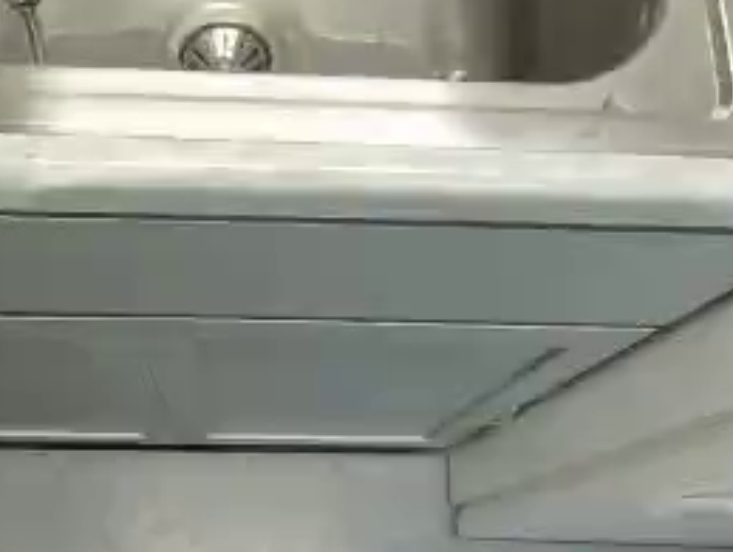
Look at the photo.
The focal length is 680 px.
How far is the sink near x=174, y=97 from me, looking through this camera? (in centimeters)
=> 39.1 centimeters
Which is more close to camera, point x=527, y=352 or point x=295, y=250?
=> Point x=295, y=250
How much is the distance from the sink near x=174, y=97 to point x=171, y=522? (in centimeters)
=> 86.3 centimeters
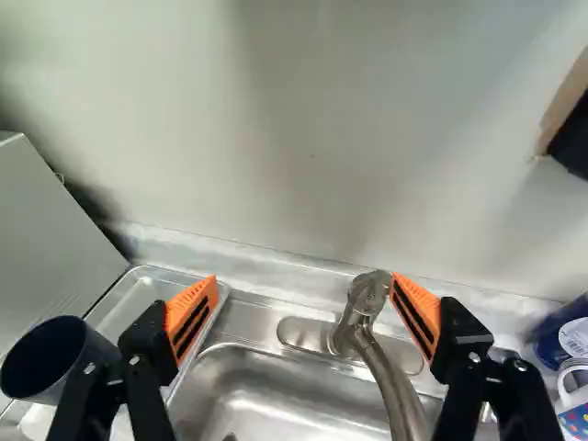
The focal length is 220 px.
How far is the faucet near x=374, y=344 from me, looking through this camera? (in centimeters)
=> 25.8 centimeters
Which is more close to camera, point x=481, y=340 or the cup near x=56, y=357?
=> Point x=481, y=340
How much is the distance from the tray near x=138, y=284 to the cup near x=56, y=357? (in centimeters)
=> 22.2 centimeters
